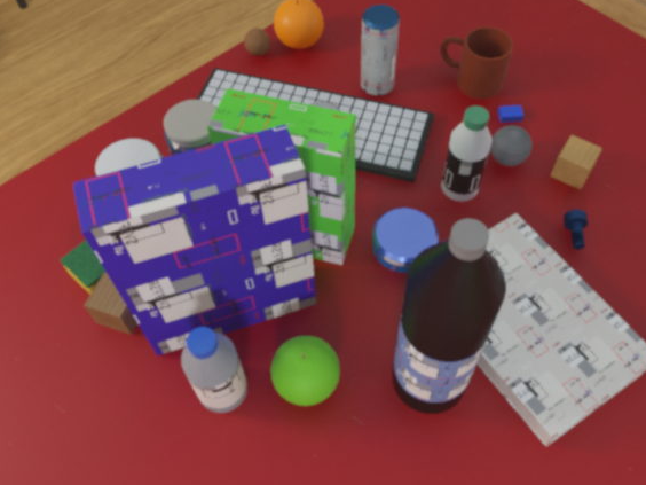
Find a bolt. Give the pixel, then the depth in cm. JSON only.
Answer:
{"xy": [576, 226], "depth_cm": 86.7}

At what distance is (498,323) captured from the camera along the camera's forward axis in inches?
30.97

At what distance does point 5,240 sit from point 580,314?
0.756m

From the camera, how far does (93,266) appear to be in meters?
0.843

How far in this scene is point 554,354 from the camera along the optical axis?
763 millimetres

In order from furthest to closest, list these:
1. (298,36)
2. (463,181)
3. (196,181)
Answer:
(298,36) > (463,181) > (196,181)

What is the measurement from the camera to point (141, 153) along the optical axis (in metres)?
0.852

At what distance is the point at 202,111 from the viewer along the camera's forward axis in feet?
2.816

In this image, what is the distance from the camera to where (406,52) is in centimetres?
108.8

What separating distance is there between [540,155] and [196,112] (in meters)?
0.492

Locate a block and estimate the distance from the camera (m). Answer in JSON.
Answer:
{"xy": [510, 114], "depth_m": 0.992}

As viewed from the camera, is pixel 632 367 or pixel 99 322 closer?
pixel 632 367

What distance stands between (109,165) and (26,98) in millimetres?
1404

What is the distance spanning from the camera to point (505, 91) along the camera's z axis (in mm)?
1034

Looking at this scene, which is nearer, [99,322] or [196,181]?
[196,181]

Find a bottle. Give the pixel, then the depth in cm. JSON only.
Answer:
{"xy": [214, 369], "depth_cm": 68.4}

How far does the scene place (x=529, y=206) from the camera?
0.914 m

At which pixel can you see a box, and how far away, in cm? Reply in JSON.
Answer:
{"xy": [205, 236], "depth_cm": 64.8}

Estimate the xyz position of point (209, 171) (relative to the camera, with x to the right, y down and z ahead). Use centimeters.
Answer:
(-10.5, -6.5, 61.4)

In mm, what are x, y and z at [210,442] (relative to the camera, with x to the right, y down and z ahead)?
(-128, 226, 752)

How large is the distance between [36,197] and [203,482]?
0.479 metres
